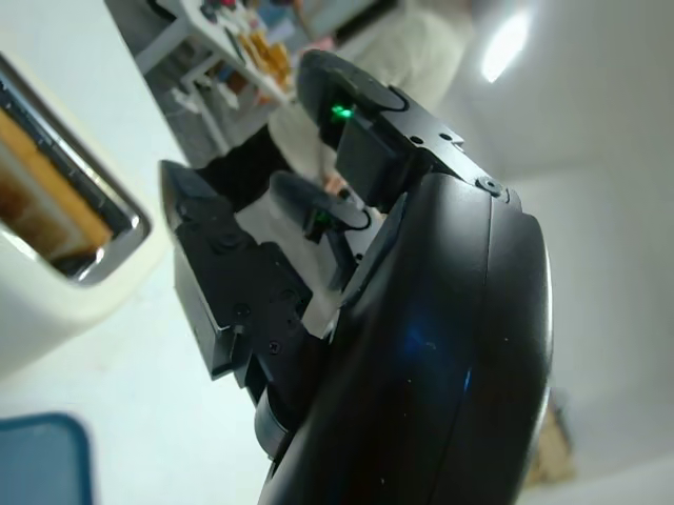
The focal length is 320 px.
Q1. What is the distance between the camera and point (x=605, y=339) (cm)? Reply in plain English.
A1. From the viewpoint of this photo, point (x=605, y=339) is 246.0 cm away.

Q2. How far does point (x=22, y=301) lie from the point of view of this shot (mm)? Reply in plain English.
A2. In camera coordinates, point (x=22, y=301) has a depth of 150 mm.

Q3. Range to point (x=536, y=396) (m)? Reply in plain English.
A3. Measured from the camera, point (x=536, y=396) is 0.055 m away.

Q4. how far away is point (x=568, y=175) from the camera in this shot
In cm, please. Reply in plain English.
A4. Seen from the camera, point (x=568, y=175) lies at a depth of 253.9 cm.

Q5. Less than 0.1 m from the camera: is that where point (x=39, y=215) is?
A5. no

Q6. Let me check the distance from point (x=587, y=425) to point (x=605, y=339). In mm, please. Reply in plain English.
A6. Point (x=605, y=339) lies at a distance from point (x=587, y=425) of about 718 mm.

